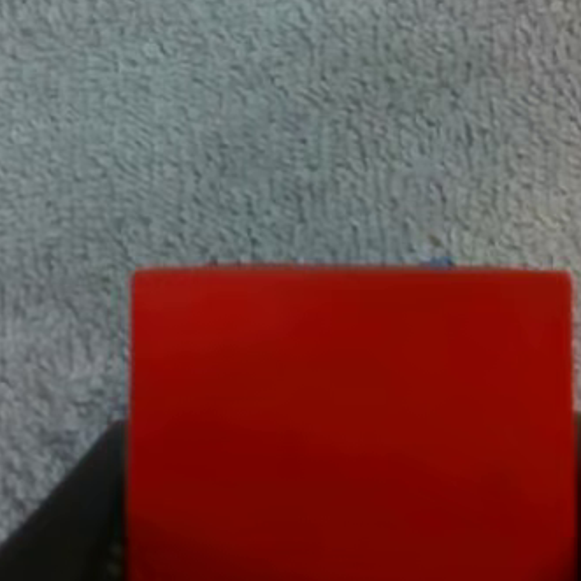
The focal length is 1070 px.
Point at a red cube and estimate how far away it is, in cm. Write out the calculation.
Location: (350, 425)
Opposite edges: (129, 430), (574, 430)
Apparent size = 574 - 129 = 445 px
Physical size ≈ 3.8 cm
Distance from the camera = focal length * physical size / apparent size = 1070 * 3.8 / 445 = 9.1 cm
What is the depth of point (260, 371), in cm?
9.1
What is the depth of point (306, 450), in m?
0.091
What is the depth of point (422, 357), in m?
0.092
